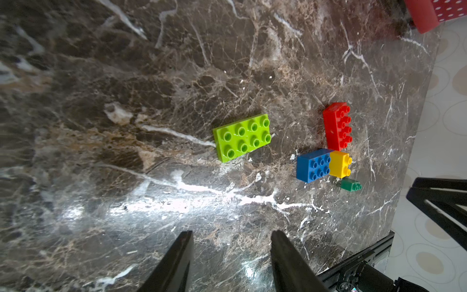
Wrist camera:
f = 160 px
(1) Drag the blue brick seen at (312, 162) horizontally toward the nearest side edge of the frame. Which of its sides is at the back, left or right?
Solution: left
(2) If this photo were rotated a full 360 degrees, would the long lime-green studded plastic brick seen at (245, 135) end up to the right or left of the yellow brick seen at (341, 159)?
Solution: left
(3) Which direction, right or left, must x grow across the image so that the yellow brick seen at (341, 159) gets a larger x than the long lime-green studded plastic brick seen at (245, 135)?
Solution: right
